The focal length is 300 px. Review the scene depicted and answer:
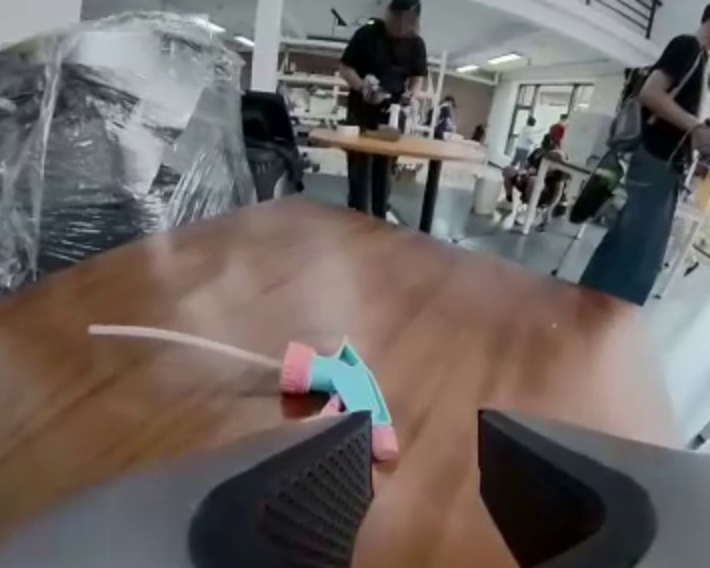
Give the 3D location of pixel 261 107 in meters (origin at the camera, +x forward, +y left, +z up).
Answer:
(1.172, 0.423, 0.731)

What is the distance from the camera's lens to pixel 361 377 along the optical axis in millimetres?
185

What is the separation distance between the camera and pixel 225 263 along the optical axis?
12.95 inches

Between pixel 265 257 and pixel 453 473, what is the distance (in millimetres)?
283

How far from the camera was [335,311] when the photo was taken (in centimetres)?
27.2

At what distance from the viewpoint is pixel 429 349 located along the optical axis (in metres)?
0.236

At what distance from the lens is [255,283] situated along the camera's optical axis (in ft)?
0.993

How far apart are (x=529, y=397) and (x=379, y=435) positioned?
0.116 metres

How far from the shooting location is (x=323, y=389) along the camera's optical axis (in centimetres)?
19.0

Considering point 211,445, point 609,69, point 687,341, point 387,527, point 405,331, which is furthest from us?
point 609,69

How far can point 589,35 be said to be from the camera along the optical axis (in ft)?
7.052

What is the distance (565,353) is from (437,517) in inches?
7.33

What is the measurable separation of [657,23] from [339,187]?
4.799 metres

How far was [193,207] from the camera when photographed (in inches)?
21.82

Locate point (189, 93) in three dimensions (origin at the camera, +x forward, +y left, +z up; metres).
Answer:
(0.458, 0.303, 0.320)

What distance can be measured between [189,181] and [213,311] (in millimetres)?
383

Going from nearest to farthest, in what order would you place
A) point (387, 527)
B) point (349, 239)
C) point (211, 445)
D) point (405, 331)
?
point (387, 527)
point (211, 445)
point (405, 331)
point (349, 239)

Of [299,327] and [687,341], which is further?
[687,341]

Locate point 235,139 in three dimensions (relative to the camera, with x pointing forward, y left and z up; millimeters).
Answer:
(717, 314, 356)

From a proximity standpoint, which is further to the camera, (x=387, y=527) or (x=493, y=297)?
(x=493, y=297)

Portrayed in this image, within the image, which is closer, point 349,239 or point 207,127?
point 349,239

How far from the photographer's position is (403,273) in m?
0.334

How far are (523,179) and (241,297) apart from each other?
314.9 cm
